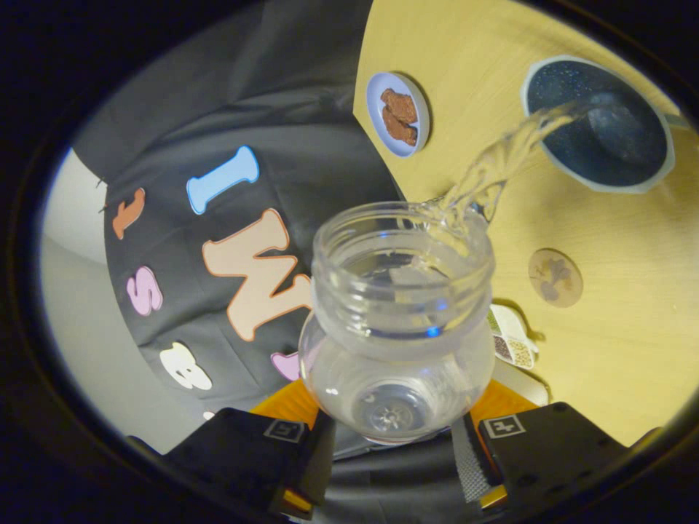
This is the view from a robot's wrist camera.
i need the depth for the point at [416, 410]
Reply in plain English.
From the viewpoint of this photo, the point at [416, 410] is 7.4 cm away.

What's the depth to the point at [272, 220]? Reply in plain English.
Measured from the camera, the point at [272, 220] is 67.1 cm away.

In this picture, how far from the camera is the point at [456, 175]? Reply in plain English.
In camera coordinates, the point at [456, 175] has a depth of 32.0 cm.

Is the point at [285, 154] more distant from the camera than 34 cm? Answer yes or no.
yes

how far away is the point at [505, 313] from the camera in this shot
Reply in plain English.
The range from the camera to the point at [505, 313] is 32.8 cm.

